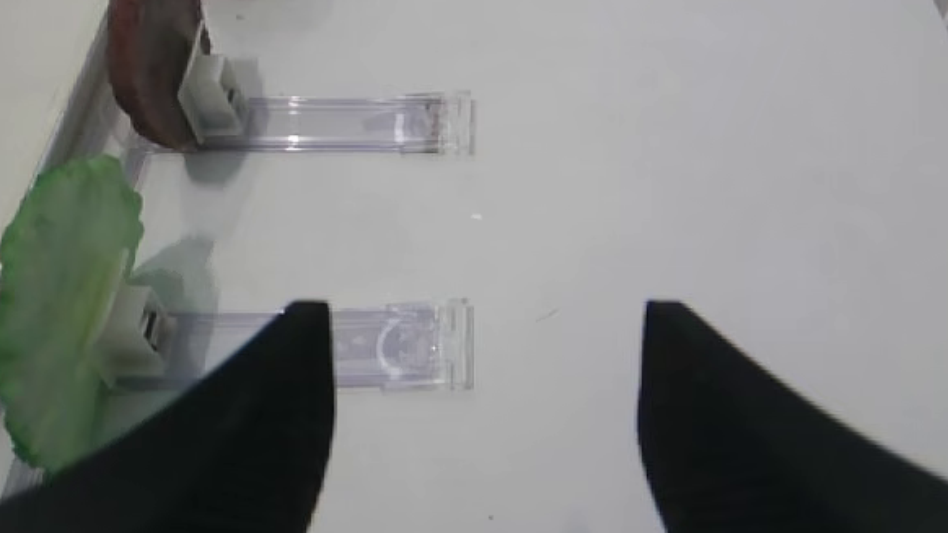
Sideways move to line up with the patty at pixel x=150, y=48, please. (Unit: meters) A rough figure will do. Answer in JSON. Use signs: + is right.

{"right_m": -0.13}

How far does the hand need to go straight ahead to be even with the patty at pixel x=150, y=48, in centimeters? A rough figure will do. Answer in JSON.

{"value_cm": 22}

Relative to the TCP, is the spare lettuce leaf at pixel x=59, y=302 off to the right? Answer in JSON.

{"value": false}

